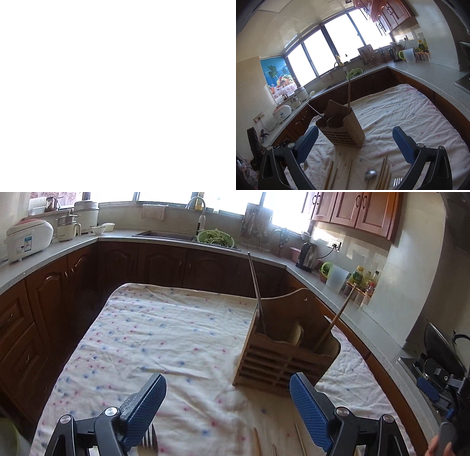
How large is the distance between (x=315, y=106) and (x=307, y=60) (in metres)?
1.26

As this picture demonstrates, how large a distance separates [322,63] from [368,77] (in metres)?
1.30

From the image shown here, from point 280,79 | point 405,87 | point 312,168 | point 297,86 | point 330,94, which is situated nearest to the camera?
point 312,168

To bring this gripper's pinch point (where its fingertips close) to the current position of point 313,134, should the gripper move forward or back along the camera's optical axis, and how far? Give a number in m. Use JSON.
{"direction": "back", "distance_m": 0.034}

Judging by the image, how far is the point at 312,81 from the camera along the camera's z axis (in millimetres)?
2061

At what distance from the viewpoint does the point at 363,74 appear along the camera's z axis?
122.3 cm

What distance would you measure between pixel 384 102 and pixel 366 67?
1.24 metres

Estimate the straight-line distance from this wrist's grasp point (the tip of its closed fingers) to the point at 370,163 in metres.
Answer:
0.19

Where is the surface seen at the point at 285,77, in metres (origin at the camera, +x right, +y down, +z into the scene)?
(-1.760, -0.598, 1.752)

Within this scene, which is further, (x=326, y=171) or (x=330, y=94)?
(x=330, y=94)

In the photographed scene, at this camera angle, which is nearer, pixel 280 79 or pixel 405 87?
pixel 405 87

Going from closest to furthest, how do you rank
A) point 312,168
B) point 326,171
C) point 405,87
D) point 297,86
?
point 326,171, point 312,168, point 405,87, point 297,86

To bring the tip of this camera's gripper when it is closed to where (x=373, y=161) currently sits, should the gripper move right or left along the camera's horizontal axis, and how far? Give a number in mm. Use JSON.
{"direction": "right", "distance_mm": 56}

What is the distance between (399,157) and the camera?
19.6cm

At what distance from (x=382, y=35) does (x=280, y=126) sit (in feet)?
7.50

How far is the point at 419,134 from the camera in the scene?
223 mm

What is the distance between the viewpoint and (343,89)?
1.34m

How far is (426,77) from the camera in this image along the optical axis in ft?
1.28

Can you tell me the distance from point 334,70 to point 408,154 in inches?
73.90

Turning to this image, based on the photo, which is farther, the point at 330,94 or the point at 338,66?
the point at 338,66

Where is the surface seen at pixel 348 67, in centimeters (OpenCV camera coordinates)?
(-12.2, -63.6, 169.6)

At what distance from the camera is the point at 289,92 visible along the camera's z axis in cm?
176.3

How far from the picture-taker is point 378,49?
1378 millimetres

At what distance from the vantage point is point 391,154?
219mm

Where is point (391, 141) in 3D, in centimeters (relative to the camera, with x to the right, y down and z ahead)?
(12.3, 13.9, 26.0)

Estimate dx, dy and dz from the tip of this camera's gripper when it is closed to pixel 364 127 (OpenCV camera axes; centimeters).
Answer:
(4.1, 8.3, 25.7)

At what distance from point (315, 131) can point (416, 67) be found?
0.82 meters
